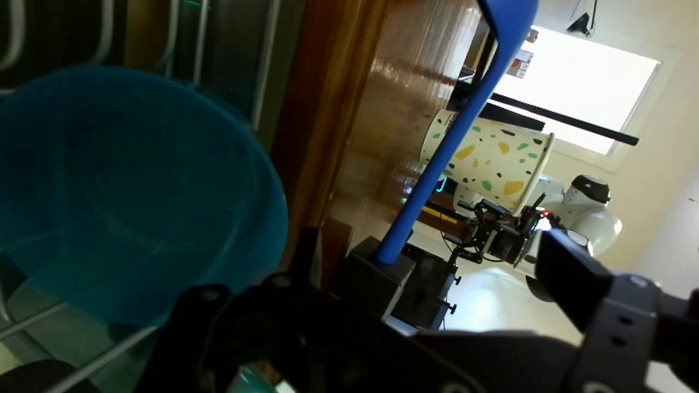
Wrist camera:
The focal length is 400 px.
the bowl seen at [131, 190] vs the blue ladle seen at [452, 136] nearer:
bowl
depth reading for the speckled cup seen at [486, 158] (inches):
15
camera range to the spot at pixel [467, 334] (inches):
4
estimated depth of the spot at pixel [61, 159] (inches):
7
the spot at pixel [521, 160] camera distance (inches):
14
